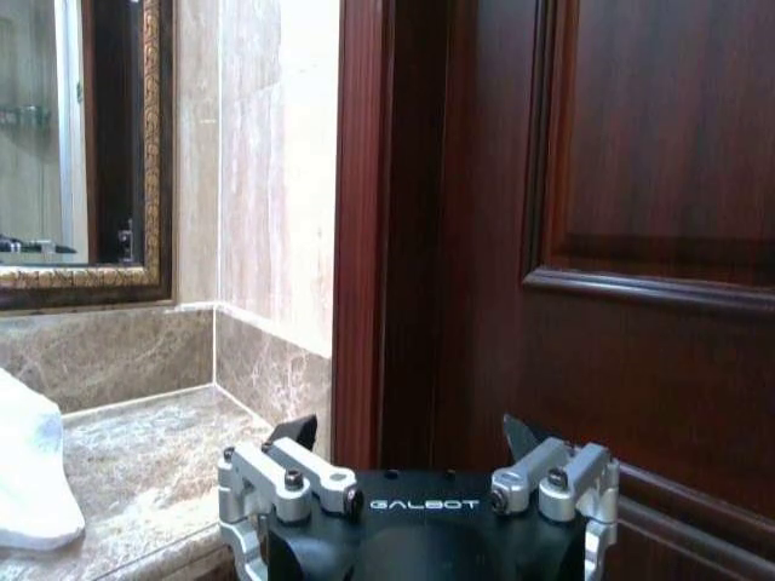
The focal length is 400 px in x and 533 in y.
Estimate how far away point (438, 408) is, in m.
0.544
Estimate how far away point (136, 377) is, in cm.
68.5
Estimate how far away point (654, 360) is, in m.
0.374
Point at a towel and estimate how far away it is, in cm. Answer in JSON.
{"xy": [32, 473], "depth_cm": 41.0}
